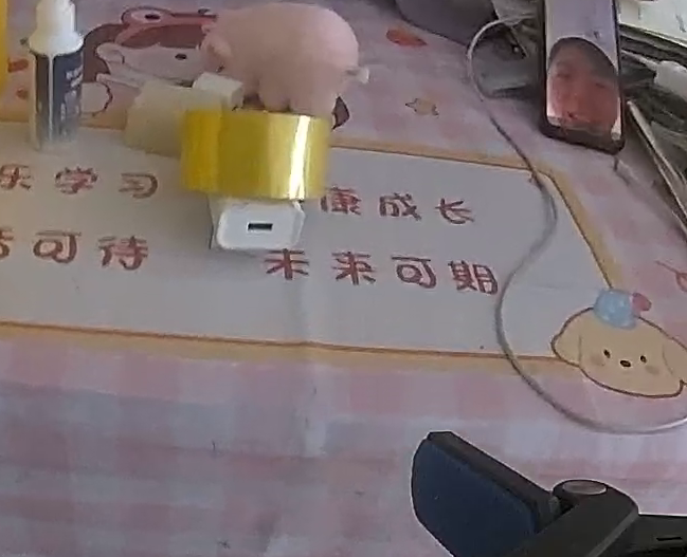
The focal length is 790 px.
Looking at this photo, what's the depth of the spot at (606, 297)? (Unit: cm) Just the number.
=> 46.5
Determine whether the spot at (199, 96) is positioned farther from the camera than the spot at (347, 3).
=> No
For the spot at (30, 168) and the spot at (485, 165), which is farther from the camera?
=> spot at (485, 165)
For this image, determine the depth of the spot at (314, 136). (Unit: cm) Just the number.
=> 40.1
